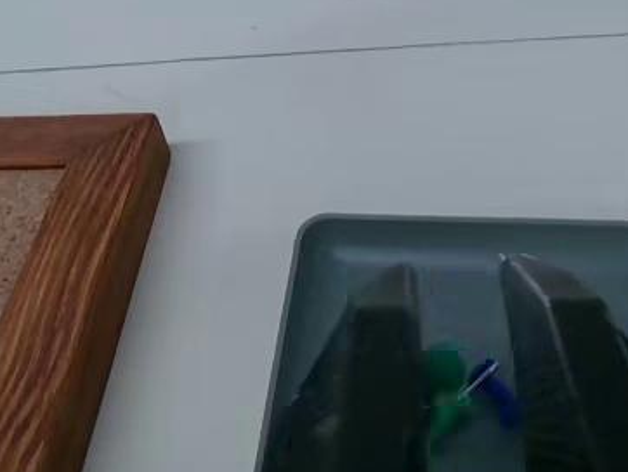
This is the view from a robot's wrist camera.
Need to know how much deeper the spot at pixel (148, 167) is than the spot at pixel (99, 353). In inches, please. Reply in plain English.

It's 1.2 inches deeper.

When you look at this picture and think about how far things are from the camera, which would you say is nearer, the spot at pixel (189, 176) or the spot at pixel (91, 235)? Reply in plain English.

Pretty sure it's the spot at pixel (91, 235).

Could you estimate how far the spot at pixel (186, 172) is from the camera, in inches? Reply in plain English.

Approximately 7.8 inches.

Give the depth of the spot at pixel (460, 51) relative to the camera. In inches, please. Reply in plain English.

Around 8.9 inches.

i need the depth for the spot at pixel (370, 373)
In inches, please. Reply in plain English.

Maybe 2.8 inches.

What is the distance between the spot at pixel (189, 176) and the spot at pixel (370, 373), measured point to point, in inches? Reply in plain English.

About 5.3 inches apart.

